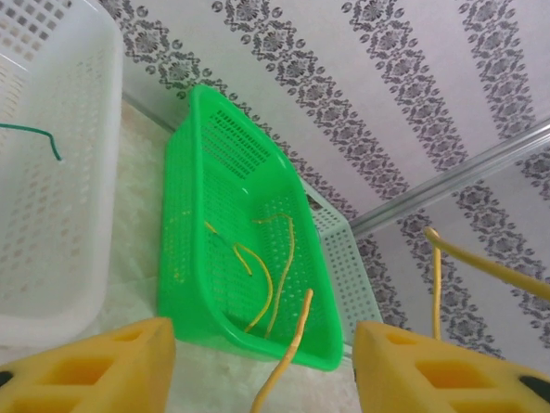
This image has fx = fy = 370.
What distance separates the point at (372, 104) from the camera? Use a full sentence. From the viewpoint of this photo, the point at (372, 104) is 0.65 meters away.
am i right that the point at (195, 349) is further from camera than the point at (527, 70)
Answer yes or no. No
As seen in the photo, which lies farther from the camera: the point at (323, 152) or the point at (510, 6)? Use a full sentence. Of the two, the point at (323, 152) and the point at (510, 6), the farther is the point at (323, 152).
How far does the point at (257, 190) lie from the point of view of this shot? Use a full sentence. The point at (257, 190) lies at roughly 0.66 meters from the camera.
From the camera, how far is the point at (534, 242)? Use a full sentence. The point at (534, 242) appears at a camera distance of 0.70 meters.
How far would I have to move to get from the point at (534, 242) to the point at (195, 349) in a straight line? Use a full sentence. Measured point to point, the point at (534, 242) and the point at (195, 349) are 0.66 meters apart.
